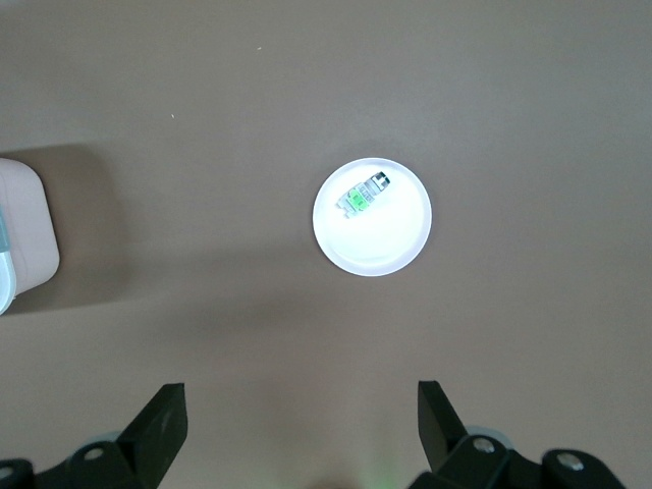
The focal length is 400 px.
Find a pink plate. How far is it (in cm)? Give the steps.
Location: (392, 255)
Opposite edges: (312, 217), (432, 217)
Size in pixels = 432 − 312 = 120 px
True size ≈ 18.8 cm
Distance from the camera = focal length × true size ÷ size in pixels = 400 × 18.8 ÷ 120 = 62.7 cm
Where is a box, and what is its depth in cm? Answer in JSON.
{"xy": [25, 239], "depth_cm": 53.9}
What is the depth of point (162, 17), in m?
0.578
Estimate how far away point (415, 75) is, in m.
0.593
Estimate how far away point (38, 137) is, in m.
0.605
